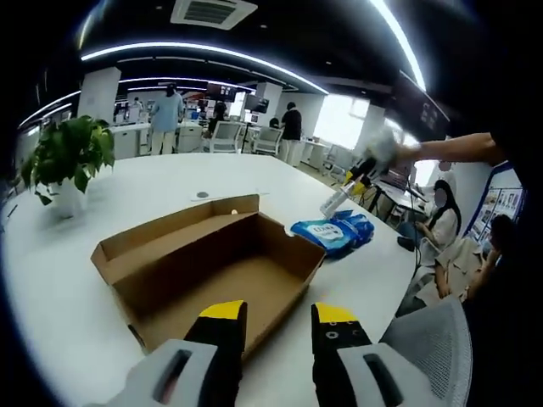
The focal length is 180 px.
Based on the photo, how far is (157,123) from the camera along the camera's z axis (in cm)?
179.8

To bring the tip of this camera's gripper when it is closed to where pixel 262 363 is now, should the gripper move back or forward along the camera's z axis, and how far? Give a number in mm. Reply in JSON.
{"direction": "forward", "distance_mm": 62}

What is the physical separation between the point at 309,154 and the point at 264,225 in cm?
440.4

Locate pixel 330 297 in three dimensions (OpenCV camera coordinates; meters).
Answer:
(0.100, 0.149, 0.319)

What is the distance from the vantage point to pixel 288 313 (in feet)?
0.886

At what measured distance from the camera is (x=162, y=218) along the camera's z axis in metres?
0.326

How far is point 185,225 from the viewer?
37.3cm

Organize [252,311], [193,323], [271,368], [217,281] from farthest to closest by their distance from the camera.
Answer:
1. [217,281]
2. [252,311]
3. [193,323]
4. [271,368]

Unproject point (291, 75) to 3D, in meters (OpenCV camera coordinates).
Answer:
(0.319, -3.868, 3.593)

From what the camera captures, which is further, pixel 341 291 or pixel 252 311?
pixel 341 291

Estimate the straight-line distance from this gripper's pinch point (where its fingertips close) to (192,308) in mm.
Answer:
185

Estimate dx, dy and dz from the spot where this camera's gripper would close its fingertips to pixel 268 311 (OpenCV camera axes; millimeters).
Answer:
(-15, 95, 137)

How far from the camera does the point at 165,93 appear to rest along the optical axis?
1606mm

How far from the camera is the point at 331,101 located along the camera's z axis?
4.122m

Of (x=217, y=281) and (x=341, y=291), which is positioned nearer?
(x=217, y=281)

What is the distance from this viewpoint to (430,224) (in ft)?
4.297

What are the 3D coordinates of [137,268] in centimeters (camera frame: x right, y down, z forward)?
(-19.1, 6.3, 17.7)

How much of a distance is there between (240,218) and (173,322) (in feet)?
0.703

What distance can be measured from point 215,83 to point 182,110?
81.8 cm

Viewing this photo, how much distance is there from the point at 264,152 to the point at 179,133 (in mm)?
1573

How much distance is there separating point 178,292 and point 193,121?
4862 millimetres

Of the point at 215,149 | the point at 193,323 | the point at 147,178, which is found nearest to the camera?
the point at 193,323

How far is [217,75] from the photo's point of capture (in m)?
4.082

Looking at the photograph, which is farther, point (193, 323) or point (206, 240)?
point (206, 240)

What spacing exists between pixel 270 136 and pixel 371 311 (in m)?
3.154

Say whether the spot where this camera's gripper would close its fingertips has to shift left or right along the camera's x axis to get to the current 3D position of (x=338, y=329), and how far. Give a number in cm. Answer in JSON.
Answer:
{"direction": "right", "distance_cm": 3.0}

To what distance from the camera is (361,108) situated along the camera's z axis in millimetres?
3639
